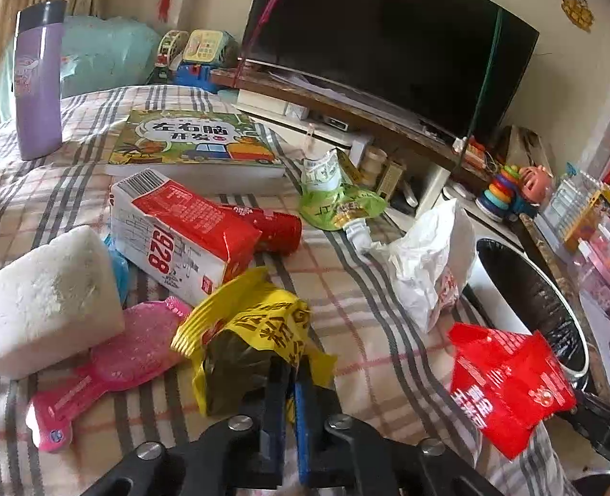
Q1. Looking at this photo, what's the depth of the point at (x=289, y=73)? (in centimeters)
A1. 120.9 centimeters

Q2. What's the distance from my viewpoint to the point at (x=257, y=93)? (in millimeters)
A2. 1116 millimeters

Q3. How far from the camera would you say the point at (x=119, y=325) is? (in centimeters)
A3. 10.3 centimeters

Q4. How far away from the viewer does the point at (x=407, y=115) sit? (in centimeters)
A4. 111.5 centimeters

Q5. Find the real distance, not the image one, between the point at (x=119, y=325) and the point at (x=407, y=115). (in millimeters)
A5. 1287 millimeters

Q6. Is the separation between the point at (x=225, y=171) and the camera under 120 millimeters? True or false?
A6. False

